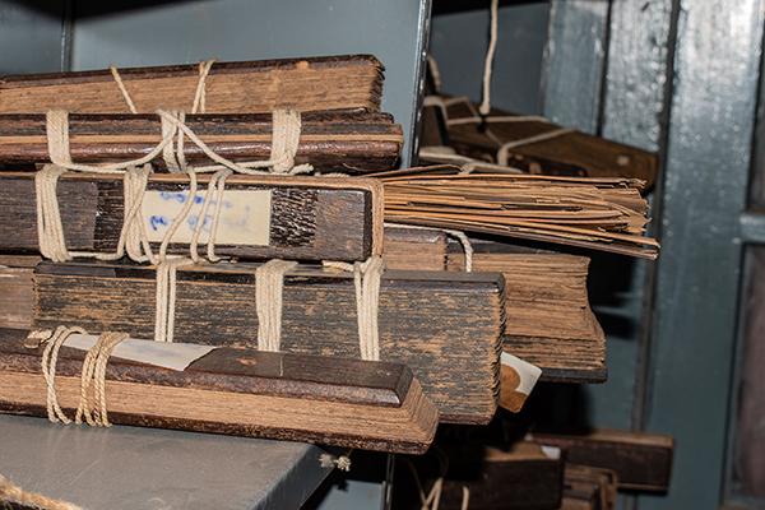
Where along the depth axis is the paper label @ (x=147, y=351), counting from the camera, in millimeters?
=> It's about 862 millimeters away.
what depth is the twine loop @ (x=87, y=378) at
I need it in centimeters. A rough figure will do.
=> 85 centimeters or so.
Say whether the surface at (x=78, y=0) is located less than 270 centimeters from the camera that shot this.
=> yep
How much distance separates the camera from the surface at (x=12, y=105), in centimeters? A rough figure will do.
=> Roughly 101 centimeters from the viewpoint.
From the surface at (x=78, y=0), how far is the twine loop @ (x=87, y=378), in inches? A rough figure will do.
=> Around 15 inches, point to point.
